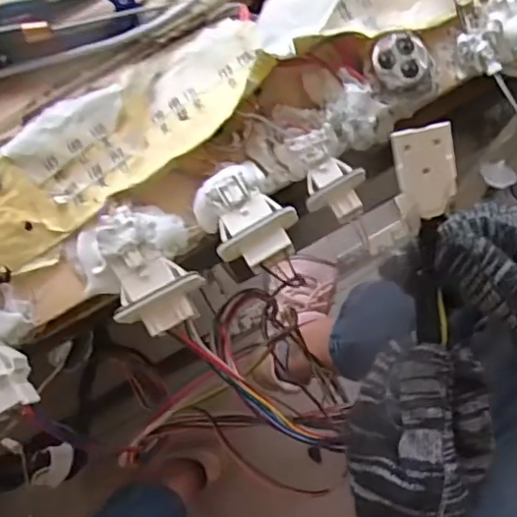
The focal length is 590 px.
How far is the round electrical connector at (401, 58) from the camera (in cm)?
29.0
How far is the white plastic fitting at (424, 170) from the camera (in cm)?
23.3
